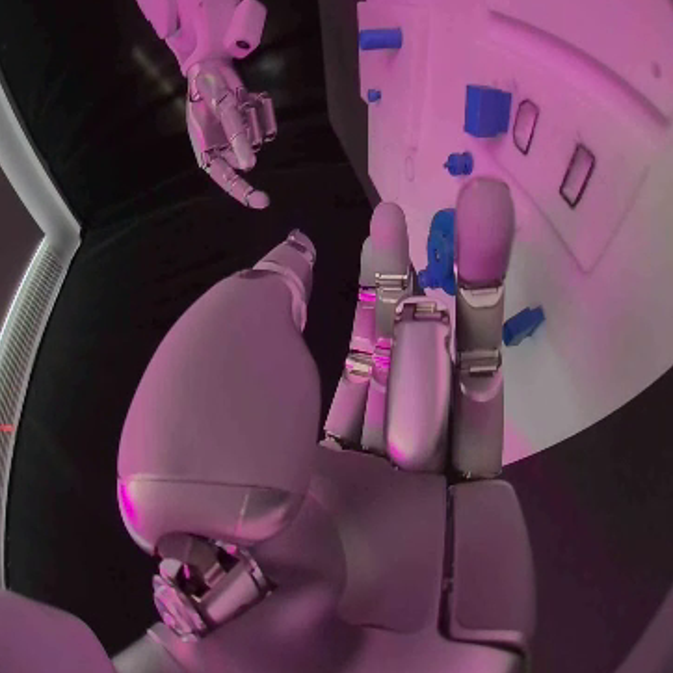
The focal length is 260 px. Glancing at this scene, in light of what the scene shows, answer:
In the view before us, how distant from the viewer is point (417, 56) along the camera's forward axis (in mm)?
156

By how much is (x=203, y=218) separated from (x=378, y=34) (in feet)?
3.128

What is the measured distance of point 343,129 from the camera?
0.488 metres

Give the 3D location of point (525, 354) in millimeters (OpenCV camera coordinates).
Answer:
(128, 13, 148)

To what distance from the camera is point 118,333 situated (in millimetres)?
704

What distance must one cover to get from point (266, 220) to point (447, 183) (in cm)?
77.9

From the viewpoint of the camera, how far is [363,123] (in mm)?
357

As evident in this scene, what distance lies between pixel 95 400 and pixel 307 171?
3.500 feet

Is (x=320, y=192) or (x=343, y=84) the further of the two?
(x=320, y=192)

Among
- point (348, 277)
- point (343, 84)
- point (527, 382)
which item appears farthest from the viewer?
point (348, 277)

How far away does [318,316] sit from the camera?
680mm

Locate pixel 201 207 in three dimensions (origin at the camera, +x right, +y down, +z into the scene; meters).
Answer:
(-0.573, -0.436, 0.924)

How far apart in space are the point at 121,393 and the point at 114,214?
99.2 cm

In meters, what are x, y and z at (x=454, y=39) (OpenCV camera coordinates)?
(0.089, -0.162, 0.117)

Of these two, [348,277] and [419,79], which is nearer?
[419,79]

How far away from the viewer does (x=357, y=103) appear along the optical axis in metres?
0.355

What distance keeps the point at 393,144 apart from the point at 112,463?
903 millimetres

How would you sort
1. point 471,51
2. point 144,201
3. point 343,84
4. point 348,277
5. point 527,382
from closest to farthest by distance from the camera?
point 471,51
point 527,382
point 343,84
point 348,277
point 144,201

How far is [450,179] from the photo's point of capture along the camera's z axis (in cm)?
18.8

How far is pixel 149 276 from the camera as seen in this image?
797mm

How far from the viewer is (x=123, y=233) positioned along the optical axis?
3.051 ft

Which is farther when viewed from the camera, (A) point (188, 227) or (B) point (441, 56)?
(A) point (188, 227)

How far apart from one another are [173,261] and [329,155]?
0.737m
